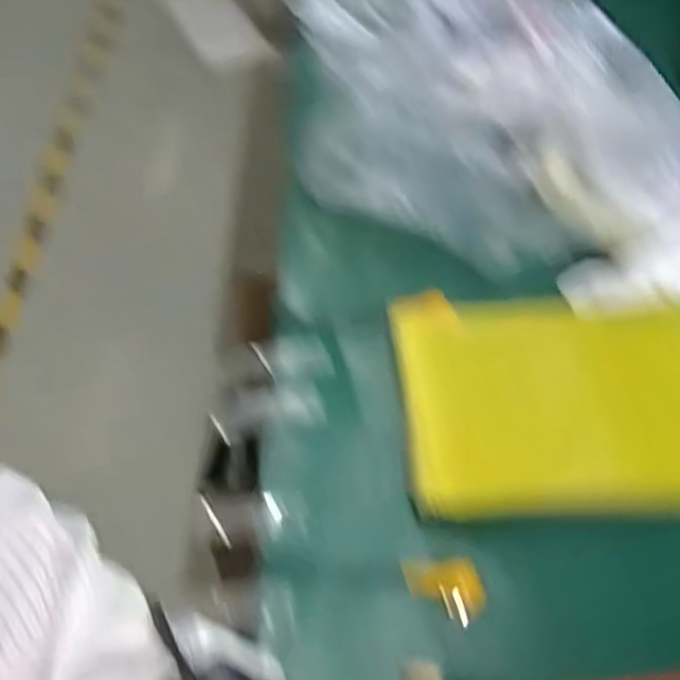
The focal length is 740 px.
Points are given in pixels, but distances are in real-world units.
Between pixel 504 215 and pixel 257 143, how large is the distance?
1.55 metres

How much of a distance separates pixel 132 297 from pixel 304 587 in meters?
1.73

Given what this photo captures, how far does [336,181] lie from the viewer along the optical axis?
0.57 m

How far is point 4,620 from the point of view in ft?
0.92

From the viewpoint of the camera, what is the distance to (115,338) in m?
2.00

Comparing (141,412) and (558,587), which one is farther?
(141,412)

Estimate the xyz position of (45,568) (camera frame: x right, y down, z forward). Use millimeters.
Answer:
(-118, 91, 294)

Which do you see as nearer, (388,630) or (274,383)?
(388,630)

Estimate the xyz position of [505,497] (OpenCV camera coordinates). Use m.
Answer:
(0.095, 0.090, 0.422)

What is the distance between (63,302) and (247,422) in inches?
64.45

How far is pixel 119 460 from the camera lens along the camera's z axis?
2.02 meters

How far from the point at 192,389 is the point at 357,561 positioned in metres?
1.70

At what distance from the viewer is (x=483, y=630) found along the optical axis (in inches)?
16.52

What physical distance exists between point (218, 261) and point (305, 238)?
1514 millimetres

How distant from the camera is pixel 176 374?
2051 mm

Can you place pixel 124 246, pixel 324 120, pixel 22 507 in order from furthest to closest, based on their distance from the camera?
pixel 124 246
pixel 324 120
pixel 22 507

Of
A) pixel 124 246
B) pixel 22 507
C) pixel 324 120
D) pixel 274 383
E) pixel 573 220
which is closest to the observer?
pixel 22 507

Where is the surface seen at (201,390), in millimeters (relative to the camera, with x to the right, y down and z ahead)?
(-386, 141, 2066)

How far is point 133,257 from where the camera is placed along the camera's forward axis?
201.3 centimetres

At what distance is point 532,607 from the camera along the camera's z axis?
16.79 inches

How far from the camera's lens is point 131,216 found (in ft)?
6.73

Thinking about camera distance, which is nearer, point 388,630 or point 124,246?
point 388,630

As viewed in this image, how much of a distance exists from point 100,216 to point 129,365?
422 mm
